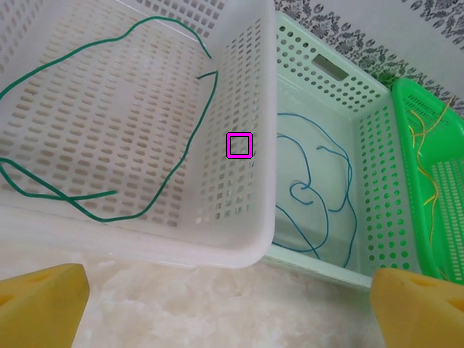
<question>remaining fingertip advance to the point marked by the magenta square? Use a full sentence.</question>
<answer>The axial distance from the jaws to the point marked by the magenta square is 19.9 centimeters.</answer>
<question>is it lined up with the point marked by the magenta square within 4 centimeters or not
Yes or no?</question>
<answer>yes</answer>
